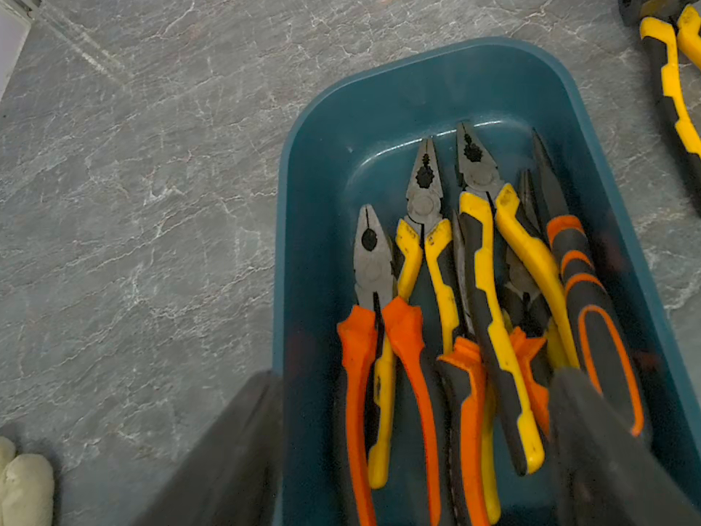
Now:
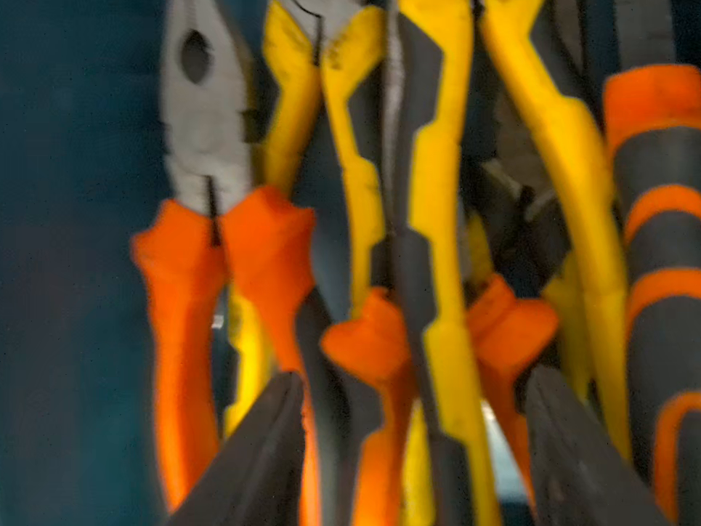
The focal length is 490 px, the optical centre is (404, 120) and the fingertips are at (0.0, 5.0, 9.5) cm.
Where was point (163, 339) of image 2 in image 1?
[349, 376]
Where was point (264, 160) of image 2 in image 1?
[397, 287]
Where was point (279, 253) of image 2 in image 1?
[409, 325]
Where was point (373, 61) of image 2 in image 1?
[448, 240]
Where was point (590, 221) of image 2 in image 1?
[549, 282]
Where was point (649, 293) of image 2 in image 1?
[570, 283]
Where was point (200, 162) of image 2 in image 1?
[371, 285]
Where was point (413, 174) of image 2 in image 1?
[475, 268]
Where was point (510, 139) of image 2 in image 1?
[514, 272]
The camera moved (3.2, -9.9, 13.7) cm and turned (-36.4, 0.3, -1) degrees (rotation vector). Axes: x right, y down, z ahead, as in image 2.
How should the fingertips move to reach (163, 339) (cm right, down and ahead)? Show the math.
Same point in image 1: (349, 376)
Lens distortion: small
Corrected for the turn = (349, 376) rotated by (36.4, -0.3, 1) degrees = (351, 43)
Shift in y = 43 - 339 = -296 px
Pixels from centre = 43 - 120 = -77 px
Depth = (focal length * move down - pixels from centre * move ahead) / shift = (490 * (-9.9) - (-77) * 13.7) / (-296) = (-4851 - (-1054.9)) / (-296) = -3796.1 / (-296) = 12.8 cm
Right of the camera: about -6.3 cm
Down from the camera: about 5.4 cm
Offset = (right, down, depth) - fingertips = (-6.3, 5.4, 12.8) - (0.0, 5.0, 9.5) = (-6.3, 0.4, 3.3) cm
Would the fingertips close on that exact spot? no
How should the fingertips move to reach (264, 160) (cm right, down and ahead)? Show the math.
Same point in image 1: (397, 287)
Lens distortion: small, but non-square pixels can throw off triangulation
Estimated depth: about 12.9 cm
Right of the camera = (x - centre x) * depth / focal length = (264 - 404) * 12.9 / 490 = -3.7 cm
Down from the camera = (y - centre y) * depth / focal length = (160 - 120) * 12.9 / 490 = 1.1 cm
Offset = (right, down, depth) - fingertips = (-3.7, 1.1, 12.9) - (0.0, 5.0, 9.5) = (-3.7, -3.9, 3.4) cm
Would the fingertips close on that exact spot? no
